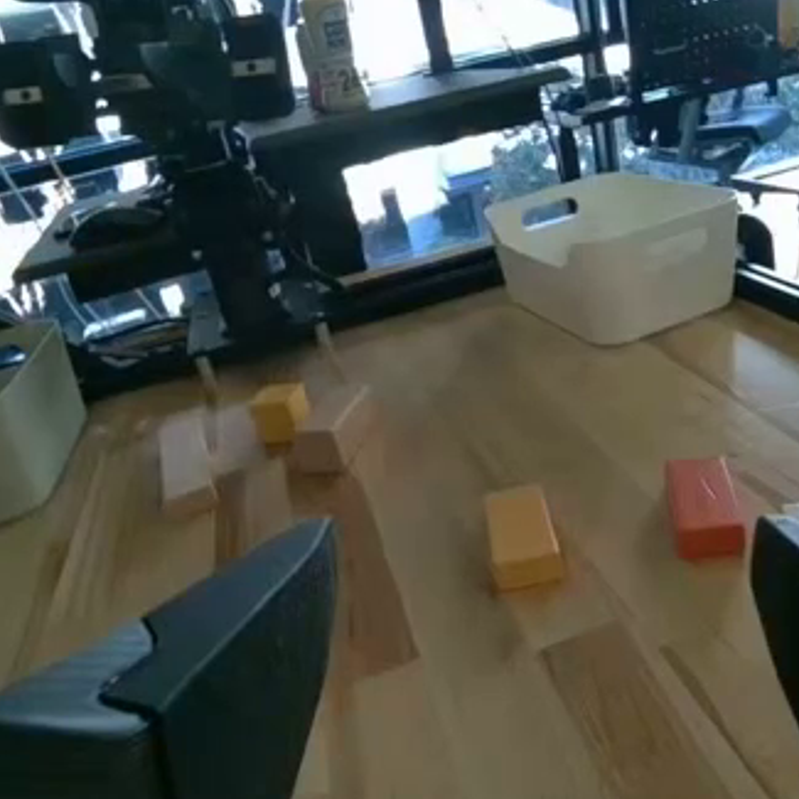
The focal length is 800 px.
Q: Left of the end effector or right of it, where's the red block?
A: right
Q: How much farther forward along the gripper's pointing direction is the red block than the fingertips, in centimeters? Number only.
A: 22
